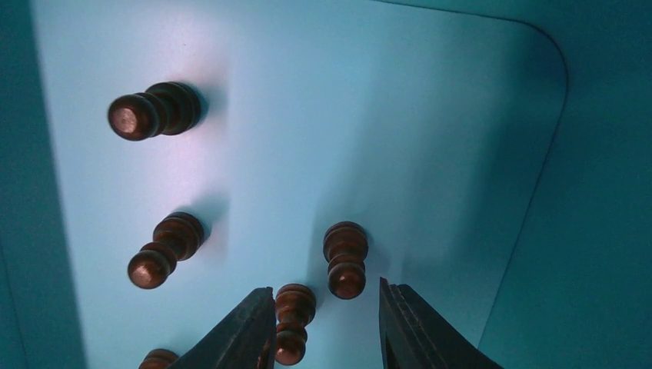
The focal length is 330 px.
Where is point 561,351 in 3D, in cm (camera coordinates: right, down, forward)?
(6.4, 4.5, 8.9)

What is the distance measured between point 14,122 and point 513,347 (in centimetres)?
17.7

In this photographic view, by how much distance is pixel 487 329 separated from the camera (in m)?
0.13

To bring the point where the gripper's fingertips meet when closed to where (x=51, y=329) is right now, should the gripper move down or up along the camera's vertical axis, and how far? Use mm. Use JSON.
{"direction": "down", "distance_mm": 23}

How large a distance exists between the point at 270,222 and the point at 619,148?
9.9 cm

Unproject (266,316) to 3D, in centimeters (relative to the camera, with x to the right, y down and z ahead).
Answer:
(-1.6, 3.3, 8.5)

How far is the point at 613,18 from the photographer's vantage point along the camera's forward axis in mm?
86

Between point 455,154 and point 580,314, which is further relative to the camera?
point 455,154

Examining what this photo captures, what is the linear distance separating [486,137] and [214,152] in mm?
86

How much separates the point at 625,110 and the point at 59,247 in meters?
0.18

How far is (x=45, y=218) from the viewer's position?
11.5 centimetres

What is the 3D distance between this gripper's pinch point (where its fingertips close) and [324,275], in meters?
0.03

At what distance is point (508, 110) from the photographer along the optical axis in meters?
0.10

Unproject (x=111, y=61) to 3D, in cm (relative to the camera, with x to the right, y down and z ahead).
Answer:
(-6.4, -3.7, 9.8)

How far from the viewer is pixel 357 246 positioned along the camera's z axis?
107 millimetres

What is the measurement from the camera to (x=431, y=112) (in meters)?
0.10

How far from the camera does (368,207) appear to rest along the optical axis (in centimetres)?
11.2

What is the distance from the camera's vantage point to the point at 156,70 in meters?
0.10

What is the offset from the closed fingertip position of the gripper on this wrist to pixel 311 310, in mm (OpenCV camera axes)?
(-8, 11, 25)

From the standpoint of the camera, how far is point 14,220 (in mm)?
116

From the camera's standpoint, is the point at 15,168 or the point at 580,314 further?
the point at 15,168

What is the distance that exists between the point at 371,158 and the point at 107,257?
102mm

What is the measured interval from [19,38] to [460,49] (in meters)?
0.13

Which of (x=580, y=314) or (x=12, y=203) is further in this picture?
(x=12, y=203)

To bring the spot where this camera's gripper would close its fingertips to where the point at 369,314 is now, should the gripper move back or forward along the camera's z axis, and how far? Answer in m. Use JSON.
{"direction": "forward", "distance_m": 0.031}
